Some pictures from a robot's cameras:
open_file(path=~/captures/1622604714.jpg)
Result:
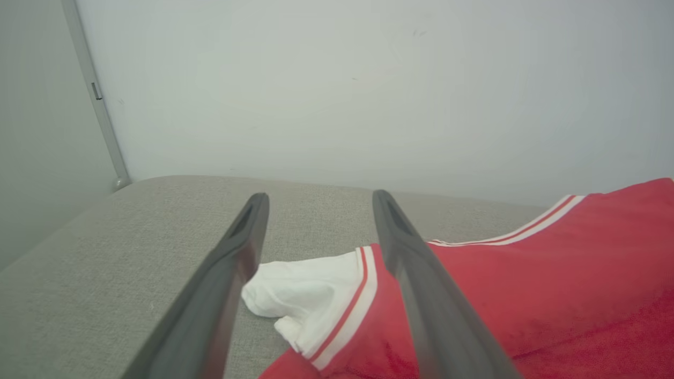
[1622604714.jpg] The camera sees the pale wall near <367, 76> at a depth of 510 mm.
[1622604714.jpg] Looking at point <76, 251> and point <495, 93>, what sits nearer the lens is point <76, 251>.
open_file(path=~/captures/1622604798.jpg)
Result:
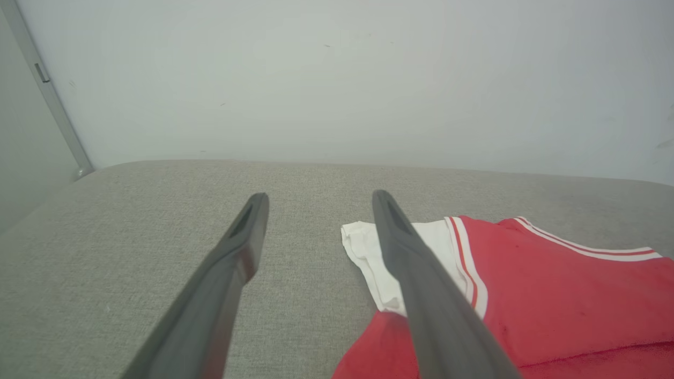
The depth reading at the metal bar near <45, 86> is 466 mm.
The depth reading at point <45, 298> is 203 mm.
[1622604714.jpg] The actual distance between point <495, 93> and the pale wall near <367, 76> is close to 256 mm.
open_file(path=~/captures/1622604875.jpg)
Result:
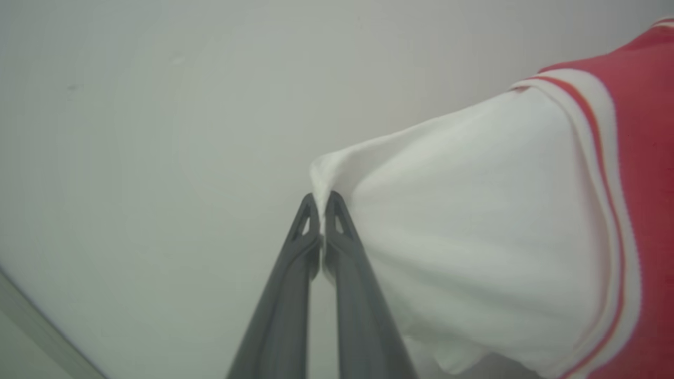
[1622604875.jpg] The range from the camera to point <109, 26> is 272 mm.
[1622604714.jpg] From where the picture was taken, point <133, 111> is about 563 mm away.
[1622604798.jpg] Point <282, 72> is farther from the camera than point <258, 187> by 137 mm.
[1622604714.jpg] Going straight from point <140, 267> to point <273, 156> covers 377 mm.
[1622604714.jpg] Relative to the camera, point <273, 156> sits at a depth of 601 mm.
